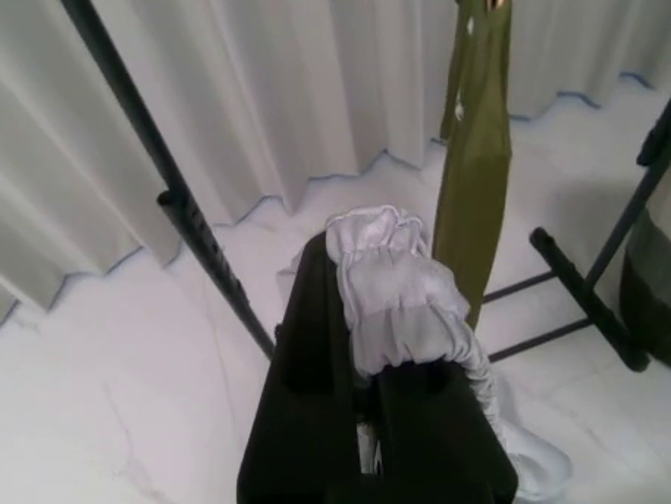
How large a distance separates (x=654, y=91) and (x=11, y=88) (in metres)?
1.779

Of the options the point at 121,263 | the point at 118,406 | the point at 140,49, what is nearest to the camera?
the point at 140,49

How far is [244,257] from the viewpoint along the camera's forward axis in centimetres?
137.3

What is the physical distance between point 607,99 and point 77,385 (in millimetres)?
1765

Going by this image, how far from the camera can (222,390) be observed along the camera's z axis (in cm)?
115.6

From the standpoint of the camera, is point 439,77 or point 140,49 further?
point 439,77

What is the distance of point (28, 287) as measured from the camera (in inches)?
50.49

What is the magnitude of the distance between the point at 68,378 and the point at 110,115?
706 millimetres

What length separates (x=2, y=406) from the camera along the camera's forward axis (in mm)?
1197

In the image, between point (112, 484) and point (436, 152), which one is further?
point (436, 152)

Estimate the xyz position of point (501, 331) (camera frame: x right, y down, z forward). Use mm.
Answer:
(392, 190, 1154)

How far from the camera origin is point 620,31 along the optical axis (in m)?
1.350

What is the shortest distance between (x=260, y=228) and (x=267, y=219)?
0.039 metres

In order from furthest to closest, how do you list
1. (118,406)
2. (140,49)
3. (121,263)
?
(121,263) → (118,406) → (140,49)

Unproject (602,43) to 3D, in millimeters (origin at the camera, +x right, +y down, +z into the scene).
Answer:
(751, -589, 1389)

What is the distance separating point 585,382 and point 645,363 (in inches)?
5.14

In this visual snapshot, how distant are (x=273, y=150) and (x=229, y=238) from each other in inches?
12.70

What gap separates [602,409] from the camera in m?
1.037

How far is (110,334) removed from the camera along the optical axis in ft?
4.209

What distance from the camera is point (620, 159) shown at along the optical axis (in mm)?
1404

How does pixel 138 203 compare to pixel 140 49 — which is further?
pixel 138 203

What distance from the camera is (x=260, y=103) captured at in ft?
3.752

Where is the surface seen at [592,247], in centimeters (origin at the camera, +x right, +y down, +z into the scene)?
(65.1, -1.0, 124.8)
